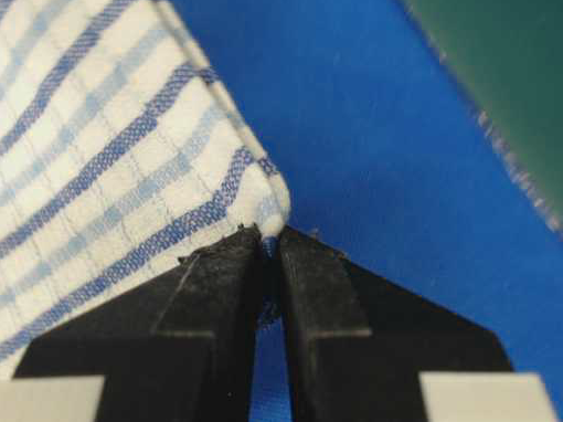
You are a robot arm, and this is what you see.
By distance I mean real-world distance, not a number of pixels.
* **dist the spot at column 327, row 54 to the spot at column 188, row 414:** 21.0 cm.
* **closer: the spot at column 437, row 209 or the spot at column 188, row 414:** The spot at column 188, row 414.
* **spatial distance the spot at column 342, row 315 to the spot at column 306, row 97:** 17.6 cm.
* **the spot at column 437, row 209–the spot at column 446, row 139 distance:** 2.7 cm.
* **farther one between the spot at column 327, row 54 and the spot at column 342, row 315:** The spot at column 327, row 54.
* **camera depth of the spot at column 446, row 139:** 25.7 cm.
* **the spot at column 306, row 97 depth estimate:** 26.3 cm.
